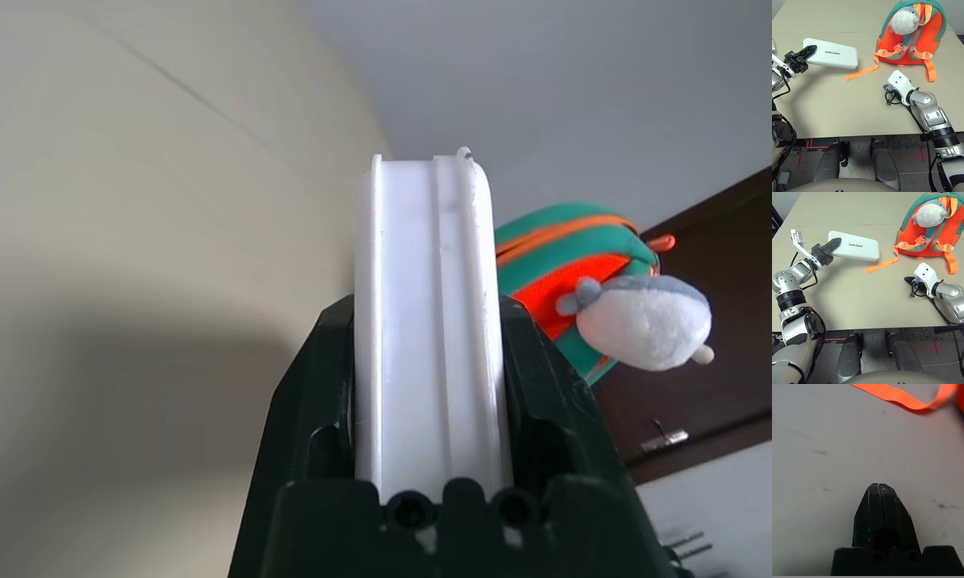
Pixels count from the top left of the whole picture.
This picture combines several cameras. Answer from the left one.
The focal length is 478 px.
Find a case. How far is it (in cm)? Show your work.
Location: (428, 337)
Edges: (356, 330), (499, 320)
Size in the image = sqrt((499 - 356)^2 + (330 - 320)^2) = 143 px
Actual size ≈ 2.8 cm
Depth = focal length * actual size / size in the image = 478 * 2.8 / 143 = 9.4 cm
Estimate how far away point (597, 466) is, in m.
0.069
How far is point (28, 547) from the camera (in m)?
0.140
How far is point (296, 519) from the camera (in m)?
0.062
